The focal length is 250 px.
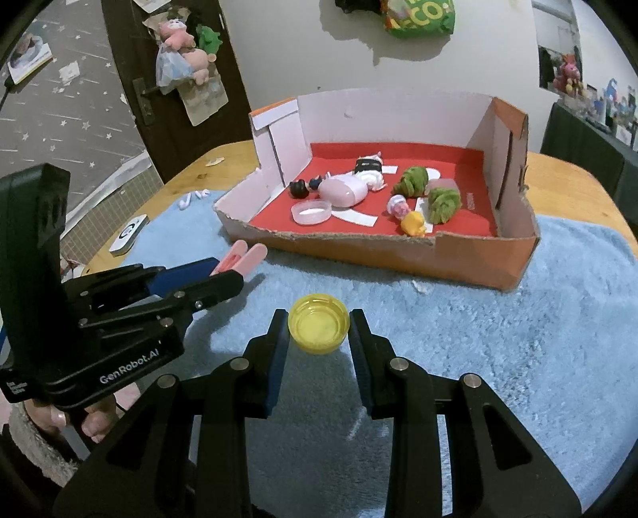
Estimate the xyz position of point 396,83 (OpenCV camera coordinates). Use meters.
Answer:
(0.407, -0.874, 0.993)

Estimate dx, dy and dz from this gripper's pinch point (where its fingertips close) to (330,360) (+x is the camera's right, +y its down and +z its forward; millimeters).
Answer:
(8, 32, 19)

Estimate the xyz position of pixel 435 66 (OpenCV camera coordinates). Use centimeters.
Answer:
(57.3, -91.0, 83.0)

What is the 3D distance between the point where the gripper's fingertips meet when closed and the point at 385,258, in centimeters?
6.7

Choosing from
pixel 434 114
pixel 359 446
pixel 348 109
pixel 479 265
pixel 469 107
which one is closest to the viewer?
pixel 359 446

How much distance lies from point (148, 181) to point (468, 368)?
1.244 metres

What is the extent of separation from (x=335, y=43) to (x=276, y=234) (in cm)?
133.4

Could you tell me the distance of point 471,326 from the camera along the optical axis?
0.452ft

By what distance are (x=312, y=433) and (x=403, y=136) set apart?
1.105 feet

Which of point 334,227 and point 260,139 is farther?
point 260,139

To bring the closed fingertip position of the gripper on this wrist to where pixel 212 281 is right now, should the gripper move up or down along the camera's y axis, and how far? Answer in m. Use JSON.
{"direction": "up", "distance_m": 0.019}

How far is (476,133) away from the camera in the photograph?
0.233 metres

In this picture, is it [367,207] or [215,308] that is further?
[367,207]

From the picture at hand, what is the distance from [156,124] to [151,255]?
3.410 ft

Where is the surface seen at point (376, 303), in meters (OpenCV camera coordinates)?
(0.043, 0.035, 0.171)

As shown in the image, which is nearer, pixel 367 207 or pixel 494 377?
pixel 494 377

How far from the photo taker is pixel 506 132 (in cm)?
16.7

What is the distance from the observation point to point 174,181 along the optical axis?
52.2 cm

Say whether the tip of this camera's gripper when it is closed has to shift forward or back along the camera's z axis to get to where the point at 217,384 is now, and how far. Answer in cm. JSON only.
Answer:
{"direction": "back", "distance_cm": 6.5}

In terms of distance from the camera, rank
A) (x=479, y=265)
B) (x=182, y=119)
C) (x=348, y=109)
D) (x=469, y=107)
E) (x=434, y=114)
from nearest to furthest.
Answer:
(x=479, y=265) → (x=469, y=107) → (x=434, y=114) → (x=348, y=109) → (x=182, y=119)

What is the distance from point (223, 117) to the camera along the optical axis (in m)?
1.273

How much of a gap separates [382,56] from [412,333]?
1.320 metres

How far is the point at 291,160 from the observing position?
0.331m

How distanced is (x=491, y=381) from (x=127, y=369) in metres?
0.191

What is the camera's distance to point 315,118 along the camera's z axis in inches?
12.75

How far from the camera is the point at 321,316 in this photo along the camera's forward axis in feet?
0.392

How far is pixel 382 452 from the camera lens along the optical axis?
98mm
